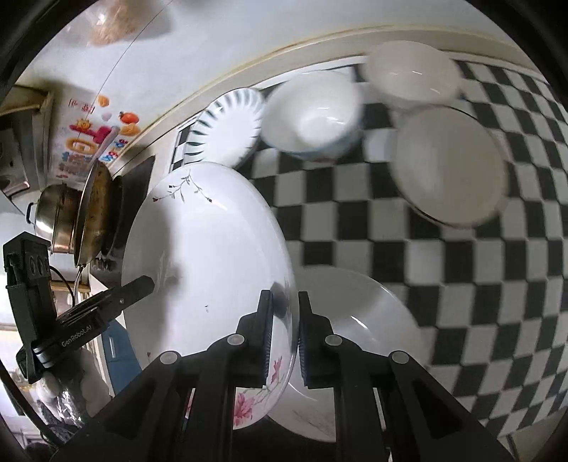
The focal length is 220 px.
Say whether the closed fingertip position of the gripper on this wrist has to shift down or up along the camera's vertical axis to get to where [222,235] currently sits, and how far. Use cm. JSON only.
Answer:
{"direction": "up", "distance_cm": 4.0}

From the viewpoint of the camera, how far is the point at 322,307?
225mm

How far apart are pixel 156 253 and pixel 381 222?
222mm

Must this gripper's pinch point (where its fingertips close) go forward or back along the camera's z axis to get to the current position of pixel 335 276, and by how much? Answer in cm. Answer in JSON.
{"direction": "forward", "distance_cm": 9.4}

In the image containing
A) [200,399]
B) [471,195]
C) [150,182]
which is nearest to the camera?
[200,399]

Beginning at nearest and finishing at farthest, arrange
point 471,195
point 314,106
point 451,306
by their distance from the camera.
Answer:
point 471,195
point 451,306
point 314,106

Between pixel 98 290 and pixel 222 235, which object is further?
pixel 98 290

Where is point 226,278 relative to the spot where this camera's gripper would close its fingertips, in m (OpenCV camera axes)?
(-0.040, -0.010, 0.019)

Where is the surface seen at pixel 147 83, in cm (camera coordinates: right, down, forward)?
(-27.7, -32.1, 30.1)

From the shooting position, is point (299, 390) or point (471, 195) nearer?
point (471, 195)

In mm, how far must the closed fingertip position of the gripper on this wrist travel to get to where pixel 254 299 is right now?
22

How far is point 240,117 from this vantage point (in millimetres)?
332

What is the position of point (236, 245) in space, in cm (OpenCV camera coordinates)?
(-3.1, 0.3, 14.5)

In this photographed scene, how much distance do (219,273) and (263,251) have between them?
43mm

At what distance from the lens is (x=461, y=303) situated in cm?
16.2

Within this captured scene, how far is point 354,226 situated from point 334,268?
0.161 feet

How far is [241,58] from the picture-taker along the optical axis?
0.929 feet

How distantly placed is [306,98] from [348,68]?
4.08 inches

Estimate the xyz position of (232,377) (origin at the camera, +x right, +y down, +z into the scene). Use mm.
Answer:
(-17, 46, 63)

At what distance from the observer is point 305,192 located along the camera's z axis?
0.851 feet

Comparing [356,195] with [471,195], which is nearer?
[471,195]

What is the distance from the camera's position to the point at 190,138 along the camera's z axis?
0.361m

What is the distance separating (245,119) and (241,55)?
126 millimetres

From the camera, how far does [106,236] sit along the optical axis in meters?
0.424

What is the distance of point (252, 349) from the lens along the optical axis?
74mm

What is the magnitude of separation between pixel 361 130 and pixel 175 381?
0.923 feet

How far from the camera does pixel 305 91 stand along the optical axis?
0.726ft
